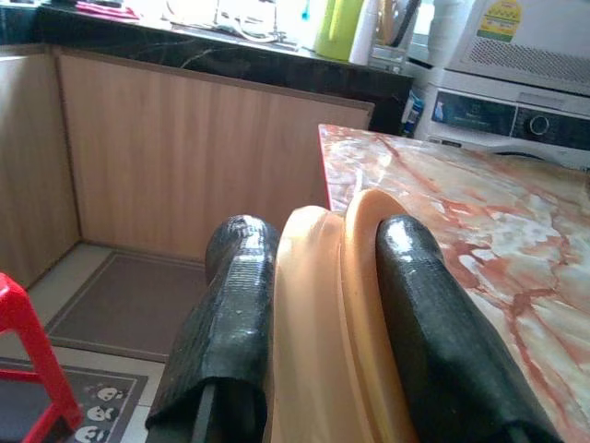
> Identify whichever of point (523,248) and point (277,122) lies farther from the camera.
point (277,122)
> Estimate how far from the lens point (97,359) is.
98.7 centimeters
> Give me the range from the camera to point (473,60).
93.2 centimeters
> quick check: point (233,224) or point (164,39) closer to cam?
point (233,224)
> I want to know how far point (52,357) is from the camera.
76.7 centimeters
